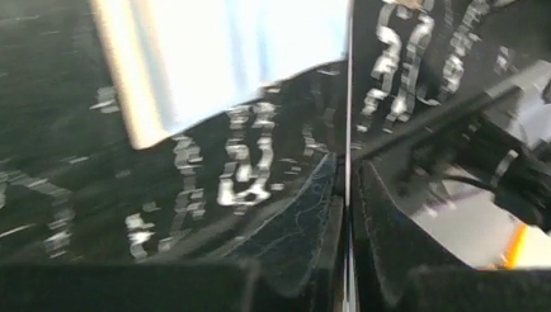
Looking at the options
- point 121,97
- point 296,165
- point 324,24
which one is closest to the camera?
point 121,97

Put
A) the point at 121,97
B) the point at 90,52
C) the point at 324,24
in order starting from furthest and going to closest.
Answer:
1. the point at 324,24
2. the point at 121,97
3. the point at 90,52

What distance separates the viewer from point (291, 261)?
80mm

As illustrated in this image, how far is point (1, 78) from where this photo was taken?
0.257 metres

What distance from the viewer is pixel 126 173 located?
1.088 ft

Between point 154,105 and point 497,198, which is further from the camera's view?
point 497,198

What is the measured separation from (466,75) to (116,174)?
356 mm

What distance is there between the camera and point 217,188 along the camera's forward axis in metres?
0.389

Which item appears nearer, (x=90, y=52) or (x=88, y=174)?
(x=90, y=52)

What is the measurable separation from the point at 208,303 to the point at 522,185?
543mm

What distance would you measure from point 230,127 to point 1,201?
131mm

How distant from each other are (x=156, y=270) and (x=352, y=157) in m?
0.451

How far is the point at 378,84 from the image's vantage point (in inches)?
17.36

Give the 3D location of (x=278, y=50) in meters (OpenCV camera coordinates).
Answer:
(0.003, -0.065, 0.334)

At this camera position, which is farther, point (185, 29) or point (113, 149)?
point (113, 149)

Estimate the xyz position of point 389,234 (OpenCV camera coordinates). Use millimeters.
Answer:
(19, 13, 91)

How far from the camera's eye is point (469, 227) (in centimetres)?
76.8

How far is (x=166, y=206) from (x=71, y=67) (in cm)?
12.3

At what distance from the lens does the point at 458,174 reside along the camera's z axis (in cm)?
58.9

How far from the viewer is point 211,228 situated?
1.349 feet

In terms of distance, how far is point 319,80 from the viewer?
39.1cm

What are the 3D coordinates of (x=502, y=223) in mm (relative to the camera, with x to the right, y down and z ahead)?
(333, 101, 781)

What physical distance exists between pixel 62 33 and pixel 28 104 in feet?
0.124
